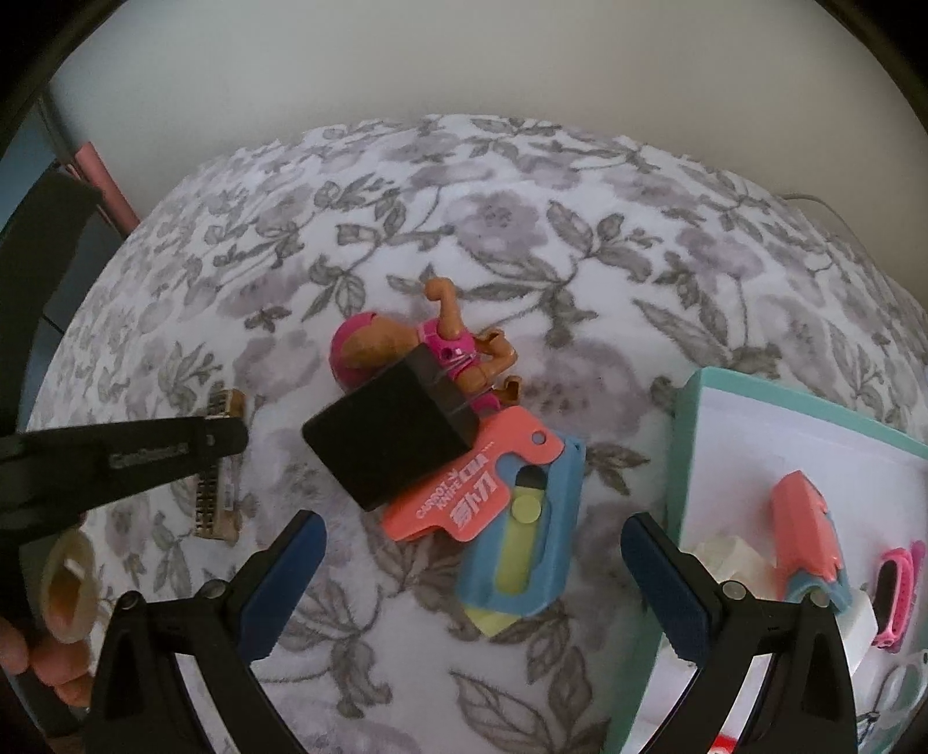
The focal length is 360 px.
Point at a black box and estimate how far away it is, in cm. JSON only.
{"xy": [388, 429], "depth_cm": 11.2}
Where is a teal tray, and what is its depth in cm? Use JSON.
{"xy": [689, 406], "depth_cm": 11.9}
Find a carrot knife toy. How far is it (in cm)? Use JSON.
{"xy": [493, 493], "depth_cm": 12.1}
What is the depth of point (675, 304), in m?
0.17
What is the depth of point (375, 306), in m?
0.18
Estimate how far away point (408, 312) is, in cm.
18.0
